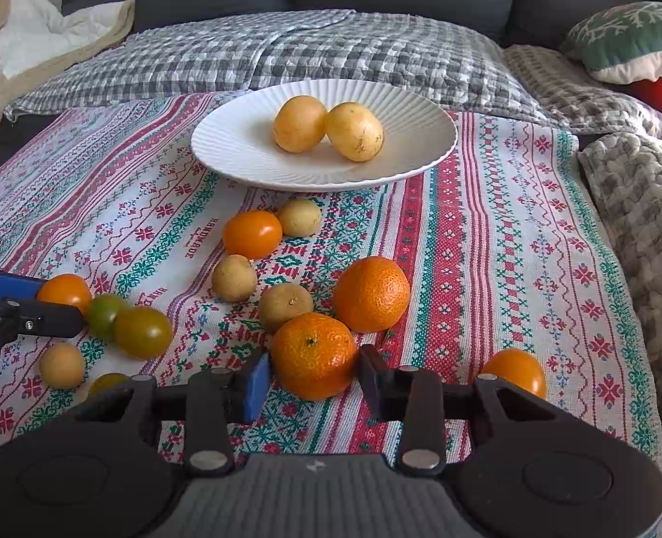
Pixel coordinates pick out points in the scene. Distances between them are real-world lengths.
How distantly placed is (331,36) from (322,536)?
54.5cm

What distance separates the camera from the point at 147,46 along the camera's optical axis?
0.490m

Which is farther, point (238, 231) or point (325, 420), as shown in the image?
point (238, 231)

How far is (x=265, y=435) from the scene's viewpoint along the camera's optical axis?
14.1 centimetres

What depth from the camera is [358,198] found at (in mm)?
249

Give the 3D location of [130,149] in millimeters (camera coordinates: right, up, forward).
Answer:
(-214, 129, 329)

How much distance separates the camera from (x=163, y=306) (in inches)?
7.29

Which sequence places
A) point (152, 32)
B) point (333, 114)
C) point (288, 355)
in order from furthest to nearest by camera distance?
point (152, 32) > point (333, 114) > point (288, 355)

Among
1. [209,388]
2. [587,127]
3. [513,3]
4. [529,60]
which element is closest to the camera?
[209,388]

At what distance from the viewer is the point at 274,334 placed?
0.508ft

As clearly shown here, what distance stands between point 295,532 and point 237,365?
13.3 cm

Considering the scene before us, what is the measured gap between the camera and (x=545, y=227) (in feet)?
0.732

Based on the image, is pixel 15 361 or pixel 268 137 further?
pixel 268 137

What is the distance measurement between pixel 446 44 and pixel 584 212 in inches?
13.88

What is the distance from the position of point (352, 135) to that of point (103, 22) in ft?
3.943

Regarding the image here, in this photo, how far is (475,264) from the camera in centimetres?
21.0

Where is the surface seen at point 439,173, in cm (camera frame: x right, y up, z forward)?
(8.9, 7.7, 27.8)

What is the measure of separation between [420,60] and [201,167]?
28.2 centimetres

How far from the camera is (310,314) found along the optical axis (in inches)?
6.07

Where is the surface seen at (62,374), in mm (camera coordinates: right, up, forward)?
(-140, -55, 143)

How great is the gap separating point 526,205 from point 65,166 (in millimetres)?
484

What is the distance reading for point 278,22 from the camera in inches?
23.59

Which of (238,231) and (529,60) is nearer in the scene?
(238,231)
